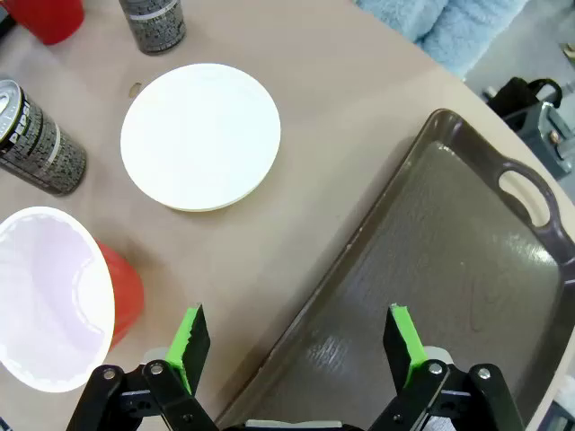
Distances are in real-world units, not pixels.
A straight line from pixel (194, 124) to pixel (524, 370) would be 39 centimetres long.
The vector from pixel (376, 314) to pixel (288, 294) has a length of 7 centimetres.
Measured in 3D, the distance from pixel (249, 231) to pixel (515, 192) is 28 centimetres.
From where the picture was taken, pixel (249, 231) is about 25 centimetres away.
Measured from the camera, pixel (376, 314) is 25 centimetres away.
